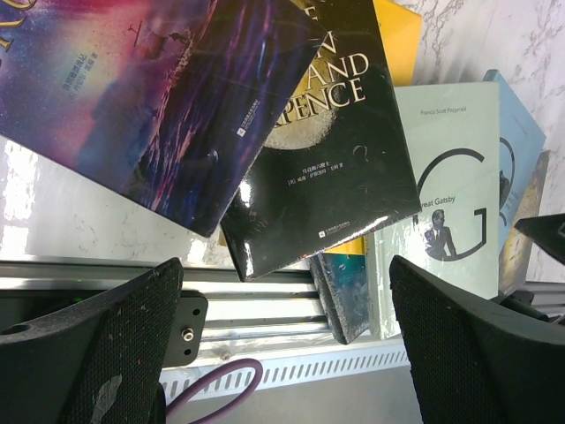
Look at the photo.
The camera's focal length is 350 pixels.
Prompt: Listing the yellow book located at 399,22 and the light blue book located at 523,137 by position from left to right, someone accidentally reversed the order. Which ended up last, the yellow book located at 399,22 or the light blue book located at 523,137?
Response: The yellow book

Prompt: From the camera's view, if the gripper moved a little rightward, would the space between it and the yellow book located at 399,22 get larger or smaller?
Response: Smaller

